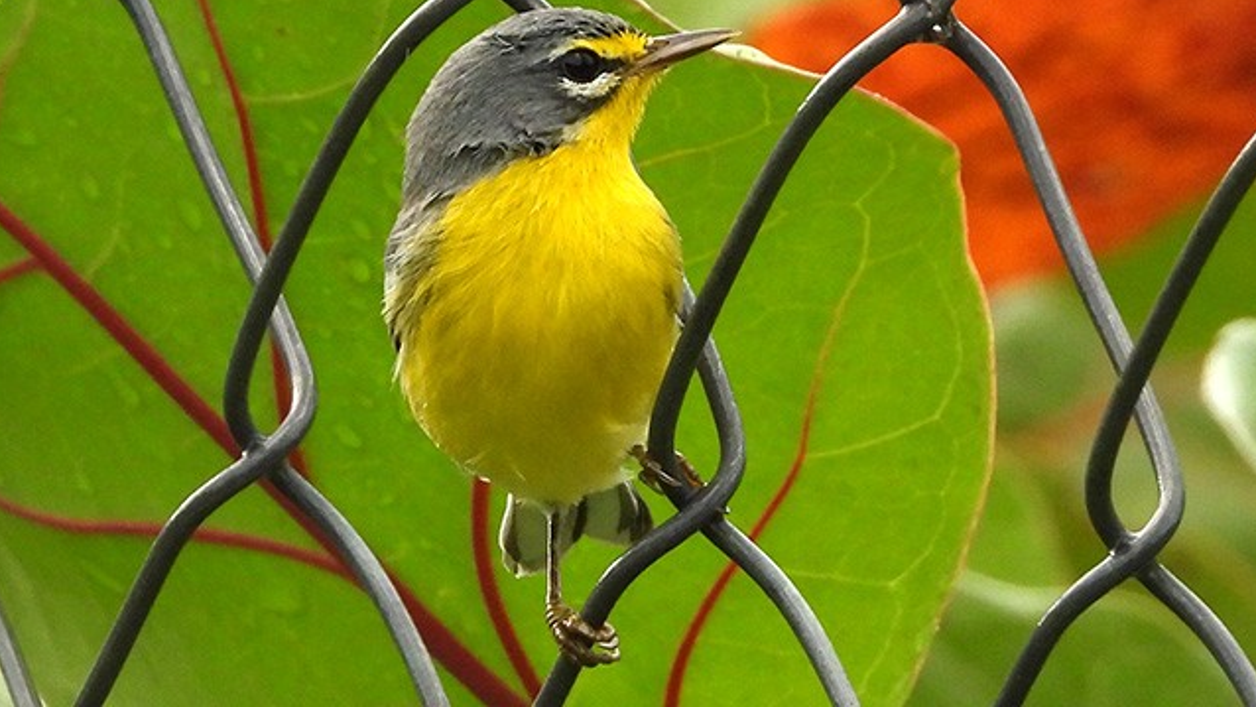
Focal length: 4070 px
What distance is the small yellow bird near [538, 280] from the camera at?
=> approx. 54.5 centimetres
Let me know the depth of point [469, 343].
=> approx. 54.2 centimetres
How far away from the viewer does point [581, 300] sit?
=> approx. 53.5 centimetres
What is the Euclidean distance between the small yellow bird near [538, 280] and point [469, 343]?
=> approx. 1.3 centimetres
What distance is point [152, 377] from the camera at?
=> approx. 55.4 centimetres
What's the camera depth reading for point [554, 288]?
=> approx. 54.1 centimetres
